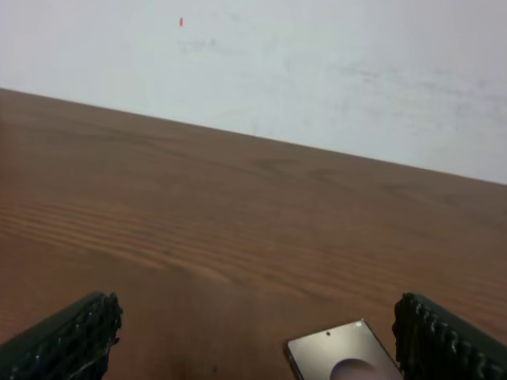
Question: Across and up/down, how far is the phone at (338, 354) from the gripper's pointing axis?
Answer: Right 0.062 metres, down 0.155 metres

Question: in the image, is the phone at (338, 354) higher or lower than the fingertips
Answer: Lower

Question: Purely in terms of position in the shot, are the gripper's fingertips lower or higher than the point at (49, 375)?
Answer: Higher

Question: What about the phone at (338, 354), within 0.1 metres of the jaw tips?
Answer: No

